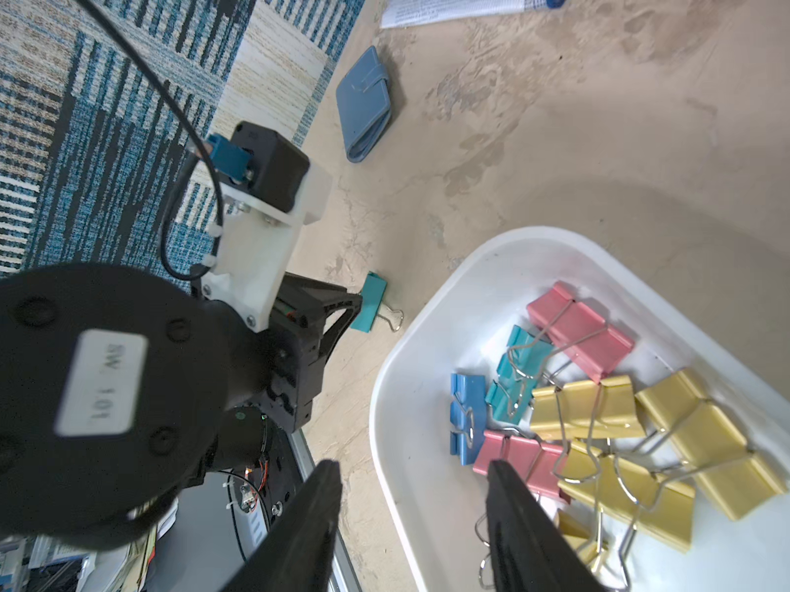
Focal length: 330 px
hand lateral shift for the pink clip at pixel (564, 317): Right by 8.5 cm
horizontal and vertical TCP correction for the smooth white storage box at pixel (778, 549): Right by 14.7 cm, down by 5.8 cm
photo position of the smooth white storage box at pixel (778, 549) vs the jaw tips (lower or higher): Lower
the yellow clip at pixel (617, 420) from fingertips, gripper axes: Right by 9.8 cm, down by 3.5 cm, forward by 5.6 cm
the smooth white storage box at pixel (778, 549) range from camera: 13.4 cm
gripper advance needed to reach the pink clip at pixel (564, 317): 10.1 cm
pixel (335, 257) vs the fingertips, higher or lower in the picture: Higher
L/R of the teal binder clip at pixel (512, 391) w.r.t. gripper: Right
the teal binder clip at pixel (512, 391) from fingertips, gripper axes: Right by 5.7 cm, down by 4.7 cm, forward by 8.7 cm
